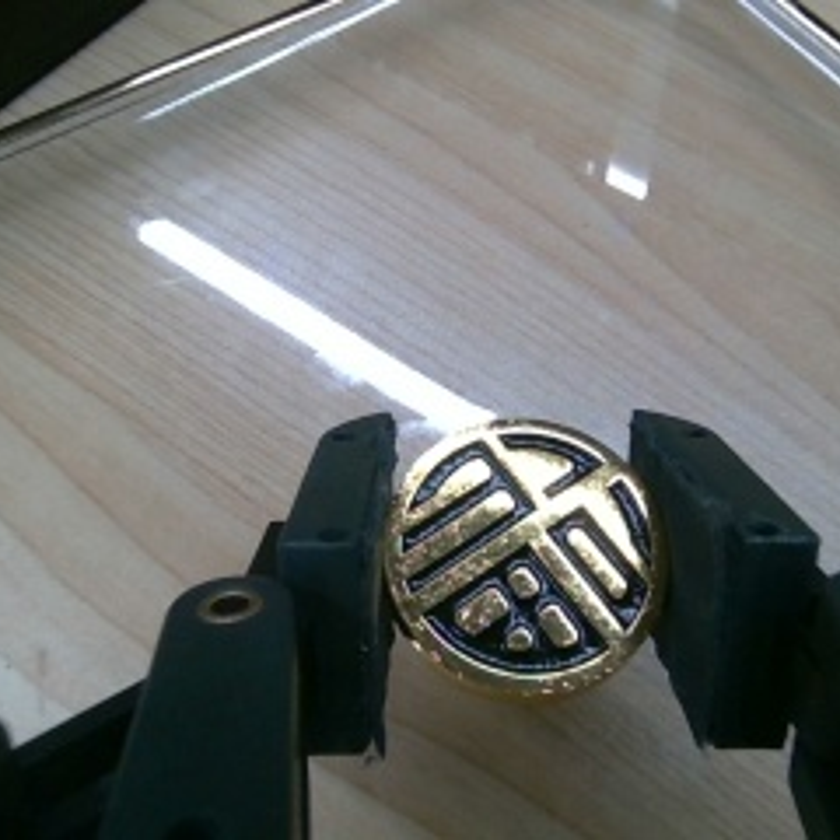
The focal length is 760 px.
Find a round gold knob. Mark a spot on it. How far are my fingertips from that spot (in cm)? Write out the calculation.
Where the fingertips would meet: pixel (506, 463), depth ≈ 11.2 cm
Round gold knob: pixel (523, 565), depth ≈ 8.5 cm
Forward = object depth − fingertip depth = 8.5 − 11.2 = -2.7 cm
Right of the fingertips ≈ 0.0 cm
Down from the fingertips ≈ 1.0 cm
Total distance = √(forward² + right² + down²) = √((-2.7)² + 0.0² + 1.0²) = 2.9 cm
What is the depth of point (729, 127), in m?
0.17
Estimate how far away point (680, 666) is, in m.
0.08
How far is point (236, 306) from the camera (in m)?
0.15
